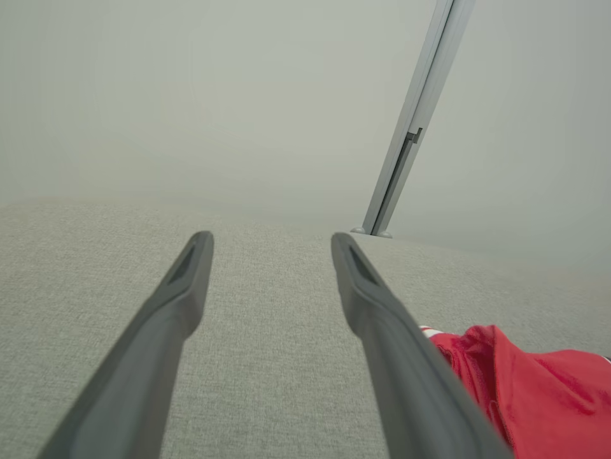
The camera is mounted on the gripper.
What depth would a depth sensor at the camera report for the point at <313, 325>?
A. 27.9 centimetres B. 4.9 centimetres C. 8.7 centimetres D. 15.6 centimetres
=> A.
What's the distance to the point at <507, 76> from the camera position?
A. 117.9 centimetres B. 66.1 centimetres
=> B.
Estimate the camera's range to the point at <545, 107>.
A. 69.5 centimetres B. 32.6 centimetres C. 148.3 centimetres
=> A.
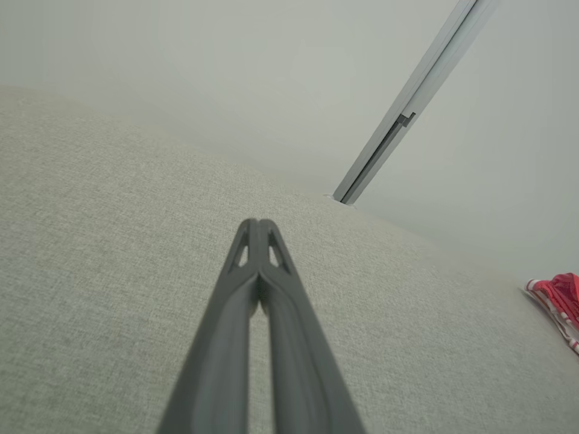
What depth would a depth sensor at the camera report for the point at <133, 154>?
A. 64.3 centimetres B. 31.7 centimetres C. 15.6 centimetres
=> B.
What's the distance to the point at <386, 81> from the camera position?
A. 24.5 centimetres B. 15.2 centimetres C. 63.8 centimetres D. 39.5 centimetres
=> C.
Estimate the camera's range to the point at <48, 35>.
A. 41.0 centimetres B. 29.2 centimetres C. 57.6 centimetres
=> C.
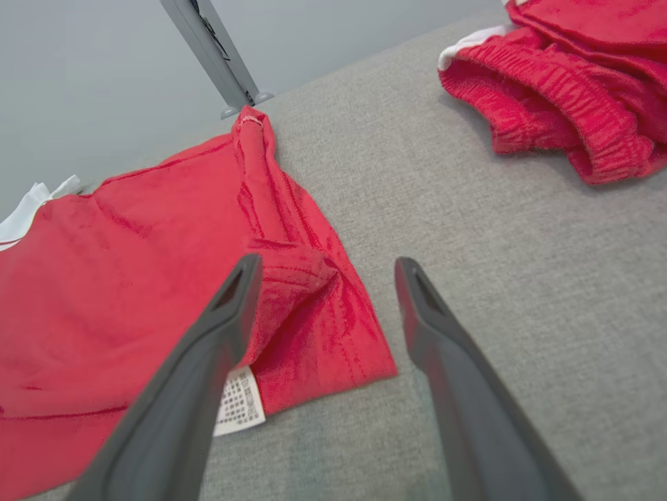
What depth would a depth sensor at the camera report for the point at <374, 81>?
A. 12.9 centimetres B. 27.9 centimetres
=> B.
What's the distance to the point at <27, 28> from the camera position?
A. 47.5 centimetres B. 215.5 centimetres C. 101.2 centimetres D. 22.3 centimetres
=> A.
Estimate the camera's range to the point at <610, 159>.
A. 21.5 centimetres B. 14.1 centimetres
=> B.
